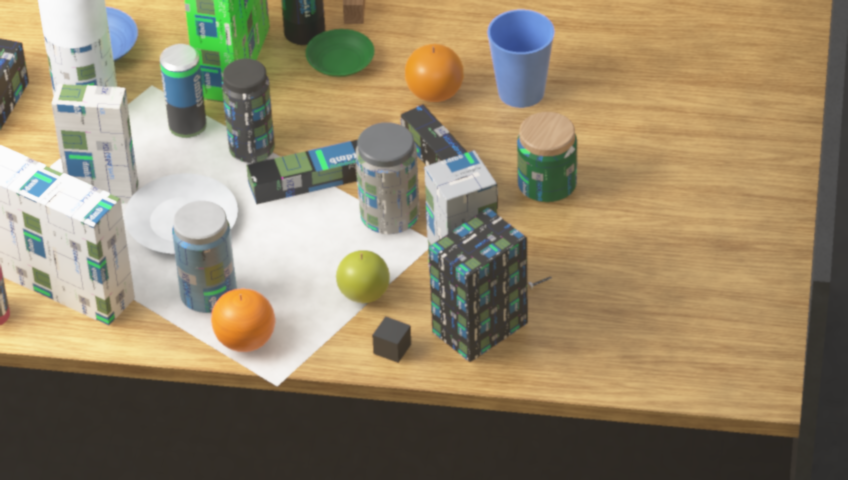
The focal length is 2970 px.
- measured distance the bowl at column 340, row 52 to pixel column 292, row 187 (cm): 29
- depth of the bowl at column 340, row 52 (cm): 420
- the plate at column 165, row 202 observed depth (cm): 399
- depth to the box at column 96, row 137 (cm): 392
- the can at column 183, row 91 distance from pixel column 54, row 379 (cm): 103
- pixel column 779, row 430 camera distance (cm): 371
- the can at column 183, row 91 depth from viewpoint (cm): 402
